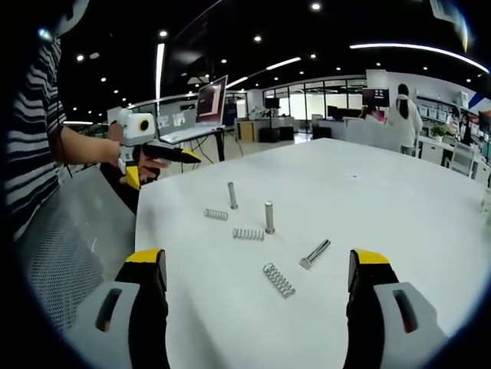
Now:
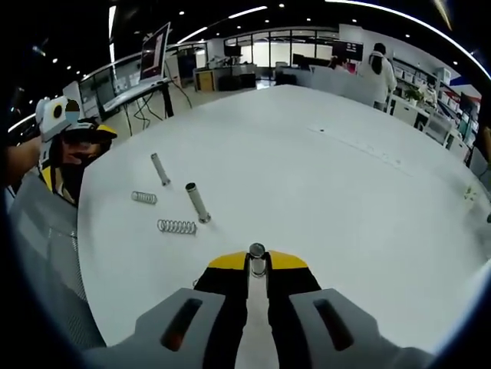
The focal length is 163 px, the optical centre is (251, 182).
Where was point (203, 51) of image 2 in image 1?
[243, 101]
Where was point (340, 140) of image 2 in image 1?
[369, 182]
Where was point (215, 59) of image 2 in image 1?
[255, 110]
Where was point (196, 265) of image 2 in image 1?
[265, 260]
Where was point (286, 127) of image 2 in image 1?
[326, 174]
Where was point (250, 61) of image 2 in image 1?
[288, 113]
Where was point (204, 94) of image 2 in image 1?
[245, 144]
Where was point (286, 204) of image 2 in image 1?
[329, 224]
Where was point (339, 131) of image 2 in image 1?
[368, 175]
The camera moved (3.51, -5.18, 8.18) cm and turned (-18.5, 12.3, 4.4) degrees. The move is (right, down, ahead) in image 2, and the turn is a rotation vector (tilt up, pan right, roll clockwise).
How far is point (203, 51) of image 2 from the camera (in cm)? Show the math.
Same point in image 1: (243, 101)
Lens distortion: too large to triangulate
Depth by eye ~ 408.3 cm
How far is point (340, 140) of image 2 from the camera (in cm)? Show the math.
Same point in image 1: (369, 182)
Lens distortion: too large to triangulate
Depth by eye ~ 34.0 cm
